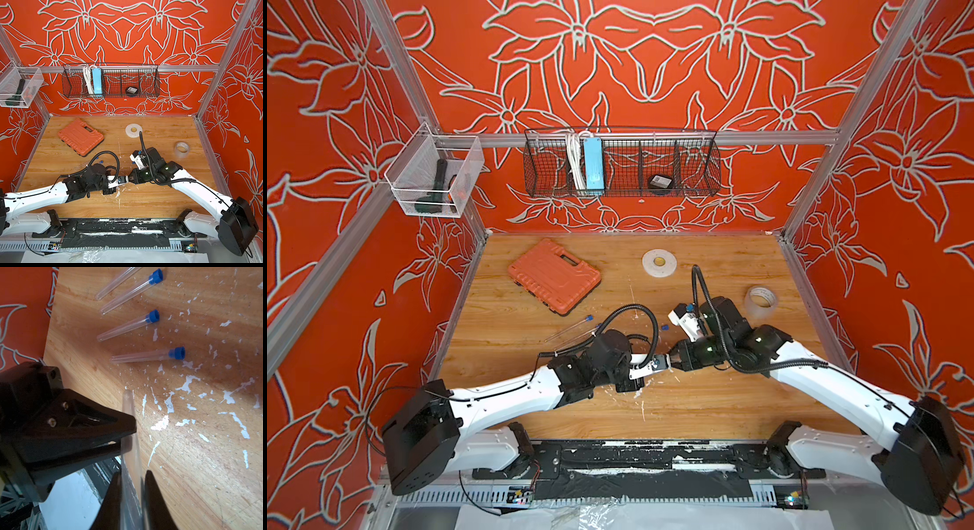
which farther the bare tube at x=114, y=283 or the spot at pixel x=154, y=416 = bare tube at x=114, y=283
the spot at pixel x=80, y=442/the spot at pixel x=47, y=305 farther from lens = spot at pixel x=47, y=305
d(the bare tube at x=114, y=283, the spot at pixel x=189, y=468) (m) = 0.36
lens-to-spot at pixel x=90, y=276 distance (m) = 0.36
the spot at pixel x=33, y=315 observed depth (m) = 0.54
